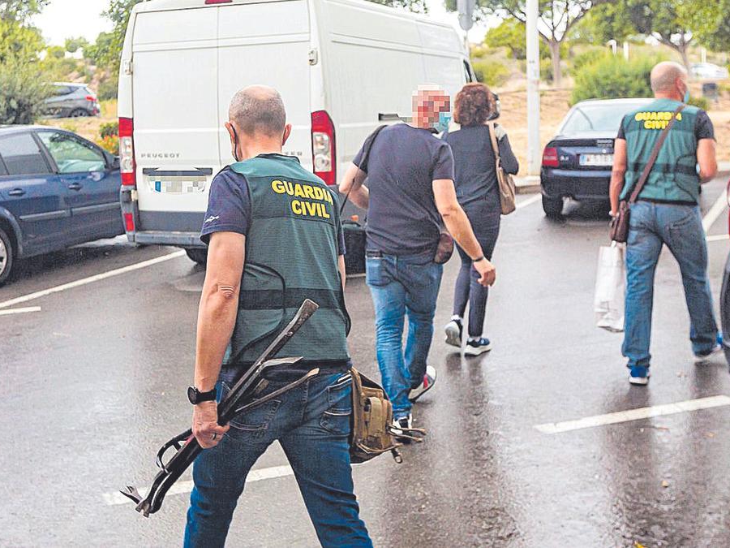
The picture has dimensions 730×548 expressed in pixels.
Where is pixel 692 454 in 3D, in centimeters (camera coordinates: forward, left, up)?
(510, -156, -86)

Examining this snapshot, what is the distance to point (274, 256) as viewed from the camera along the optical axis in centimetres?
319

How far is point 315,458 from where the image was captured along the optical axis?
3288 mm

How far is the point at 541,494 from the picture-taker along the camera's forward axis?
183 inches

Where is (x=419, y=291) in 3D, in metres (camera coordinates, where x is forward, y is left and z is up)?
(5.37, -0.28, -0.09)

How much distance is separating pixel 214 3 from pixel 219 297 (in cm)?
654

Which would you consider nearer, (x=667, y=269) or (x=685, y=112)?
(x=685, y=112)

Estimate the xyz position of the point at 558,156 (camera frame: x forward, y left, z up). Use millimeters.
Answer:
(12981, -2352, 1430)

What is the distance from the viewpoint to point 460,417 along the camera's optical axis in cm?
573

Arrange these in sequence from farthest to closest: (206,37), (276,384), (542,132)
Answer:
(542,132), (206,37), (276,384)

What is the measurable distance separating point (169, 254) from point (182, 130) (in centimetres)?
239

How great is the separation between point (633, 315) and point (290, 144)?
3795 mm

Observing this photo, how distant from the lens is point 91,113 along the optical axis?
1324 inches

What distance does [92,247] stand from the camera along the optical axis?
1214 centimetres

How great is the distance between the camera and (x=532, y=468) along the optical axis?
4.96 m

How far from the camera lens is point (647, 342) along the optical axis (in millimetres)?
6199

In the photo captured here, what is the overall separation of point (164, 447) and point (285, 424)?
0.44 meters

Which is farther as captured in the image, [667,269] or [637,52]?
[637,52]

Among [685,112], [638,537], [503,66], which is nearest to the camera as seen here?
[638,537]

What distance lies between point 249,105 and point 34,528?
2172 millimetres

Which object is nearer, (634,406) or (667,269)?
(634,406)

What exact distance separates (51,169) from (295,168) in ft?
25.8

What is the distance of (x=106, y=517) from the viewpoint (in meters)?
4.49
